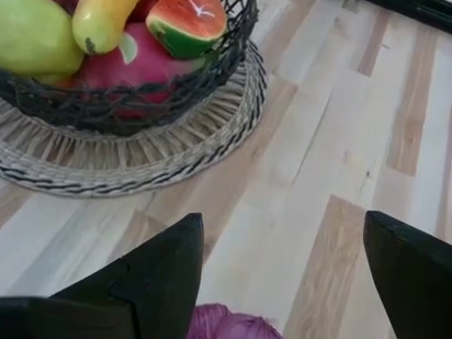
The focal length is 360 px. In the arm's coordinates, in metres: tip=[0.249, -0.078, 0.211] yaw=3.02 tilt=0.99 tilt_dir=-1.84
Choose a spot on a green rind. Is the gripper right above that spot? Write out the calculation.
Green rind: at (185, 46)
Where the gripper would land: (216, 330)
Gap right in the picture: about -0.048 m
Gap up in the picture: about 0.242 m
Picture right, in the arm's axes = (cos(yaw), sin(yaw)) = (cos(3.02), sin(3.02)) = (-0.993, 0.121)
Picture up, in the arm's axes = (-sin(yaw), cos(yaw)) = (-0.121, -0.993)
Move = gap right * picture right + gap up * picture up = -0.048 * (-0.993, 0.121) + 0.242 * (-0.121, -0.993) = (0.018, -0.246) m
Target = tip + move = (0.249, -0.078) + (0.018, -0.246) = (0.267, -0.324) m
Distance to move = sqrt(0.018^2 + (-0.246)^2) = 0.247 m
Lined up (within 0.02 m)? 0.247 >= 0.02, so no
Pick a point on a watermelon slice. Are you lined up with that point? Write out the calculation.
Watermelon slice: at (185, 21)
Where the gripper would land: (216, 330)
Gap right in the picture: about -0.051 m
Gap up in the picture: about 0.261 m
Picture right, in the arm's axes = (cos(yaw), sin(yaw)) = (cos(3.02), sin(3.02)) = (-0.993, 0.121)
Picture up, in the arm's axes = (-sin(yaw), cos(yaw)) = (-0.121, -0.993)
Move = gap right * picture right + gap up * picture up = -0.051 * (-0.993, 0.121) + 0.261 * (-0.121, -0.993) = (0.019, -0.265) m
Target = tip + move = (0.249, -0.078) + (0.019, -0.265) = (0.268, -0.343) m
Distance to move = sqrt(0.019^2 + (-0.265)^2) = 0.266 m
Lined up (within 0.02 m)? 0.266 >= 0.02, so no
